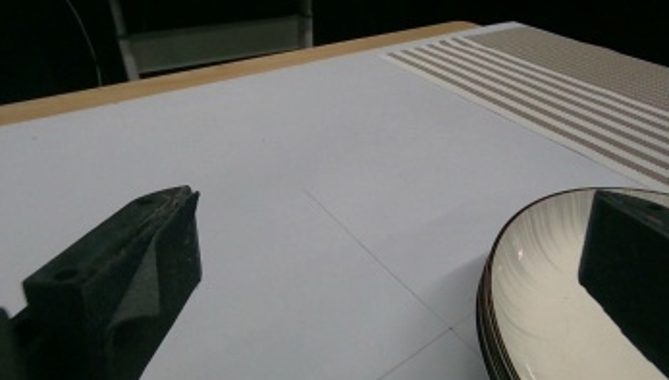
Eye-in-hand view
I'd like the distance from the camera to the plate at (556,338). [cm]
approximately 18.2 cm
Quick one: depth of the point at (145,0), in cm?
approximately 152.0 cm
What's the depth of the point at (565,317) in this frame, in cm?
approximately 19.1 cm
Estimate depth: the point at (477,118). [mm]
approximately 380 mm
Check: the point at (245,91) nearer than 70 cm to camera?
yes
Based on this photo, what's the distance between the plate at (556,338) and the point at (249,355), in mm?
approximately 137 mm
